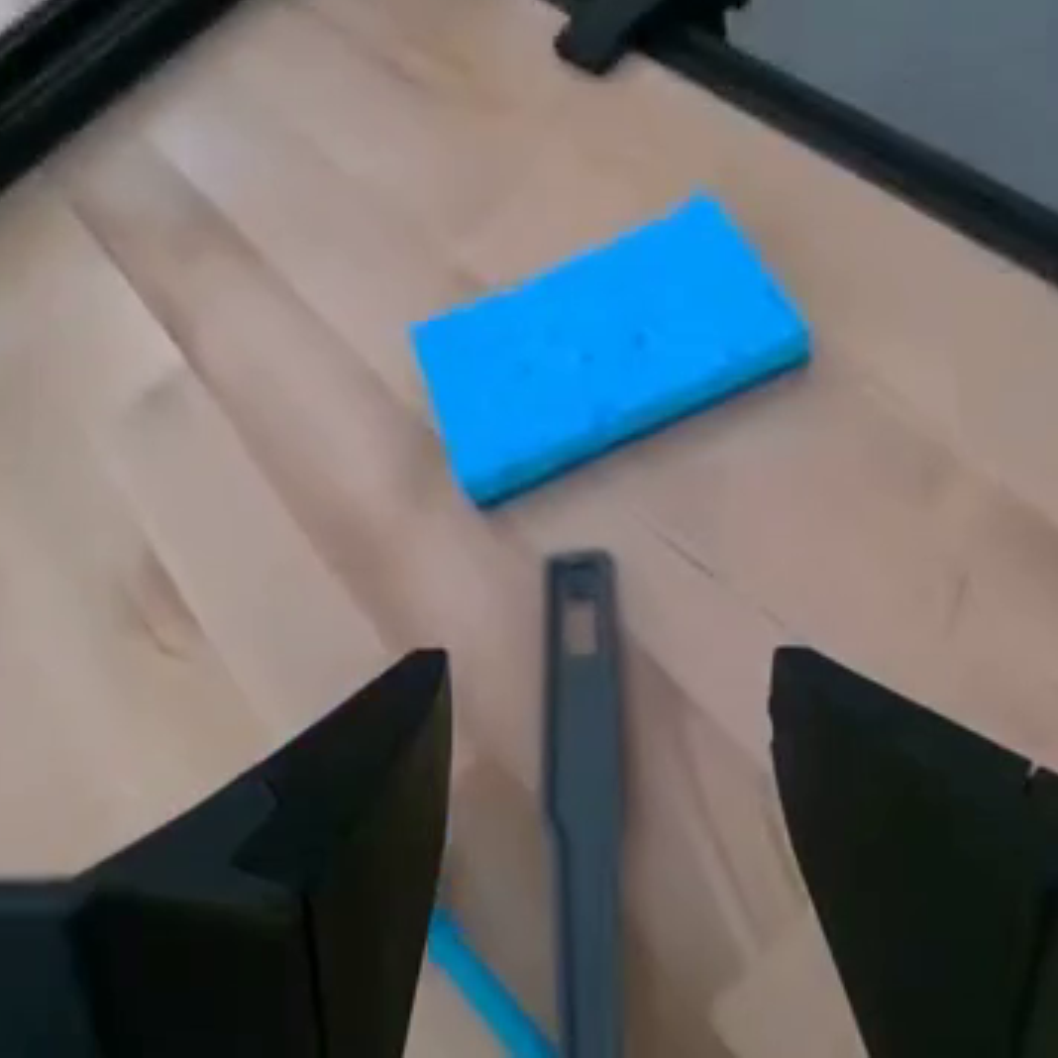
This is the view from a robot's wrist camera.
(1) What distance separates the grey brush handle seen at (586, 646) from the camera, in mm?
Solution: 252 millimeters
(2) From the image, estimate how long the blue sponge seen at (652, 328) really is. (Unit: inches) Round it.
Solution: 4 inches
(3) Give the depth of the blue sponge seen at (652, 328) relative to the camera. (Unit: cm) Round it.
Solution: 27 centimeters
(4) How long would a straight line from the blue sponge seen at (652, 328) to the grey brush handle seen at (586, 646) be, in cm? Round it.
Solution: 9 centimeters
